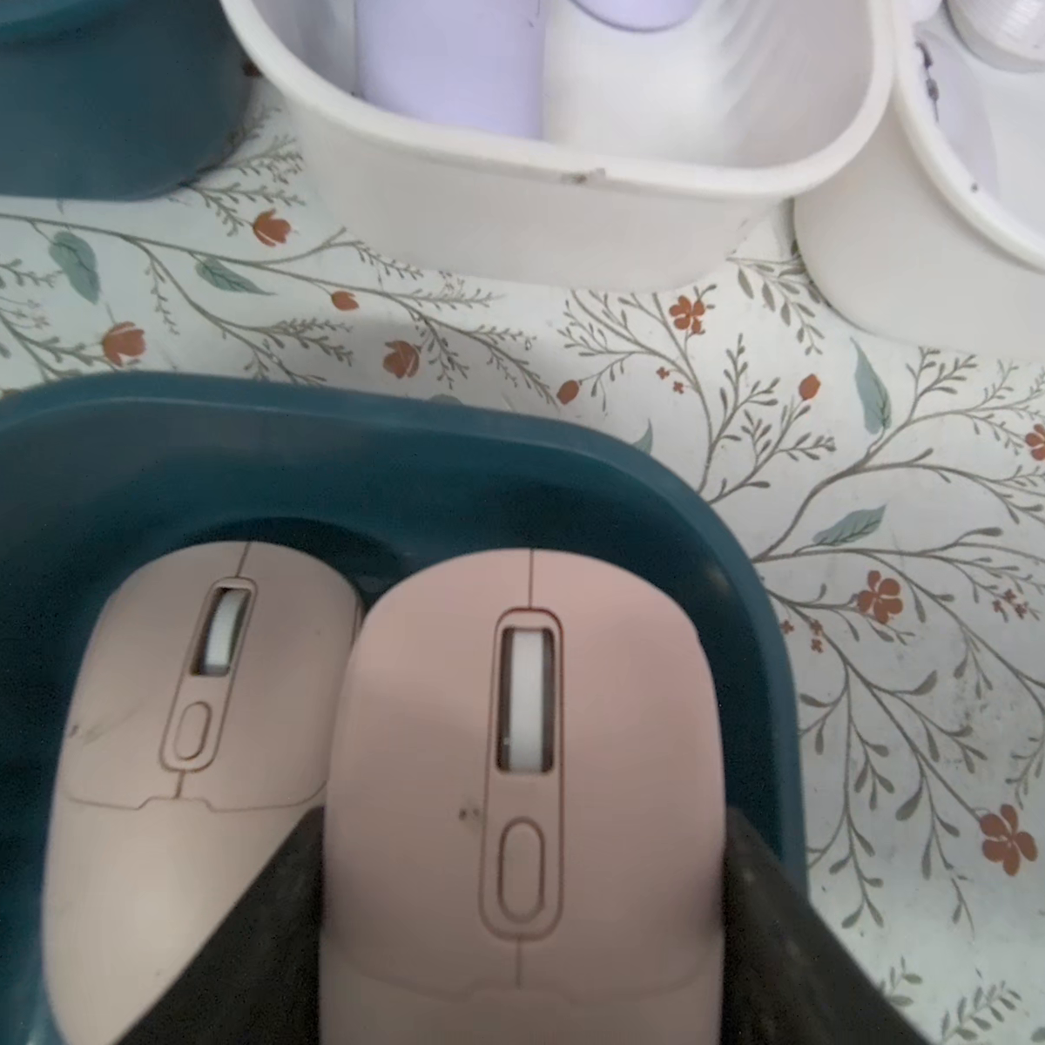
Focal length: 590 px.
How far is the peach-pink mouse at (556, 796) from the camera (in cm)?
8.3
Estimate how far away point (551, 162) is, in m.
0.126
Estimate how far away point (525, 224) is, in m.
0.154
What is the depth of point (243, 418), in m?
0.106
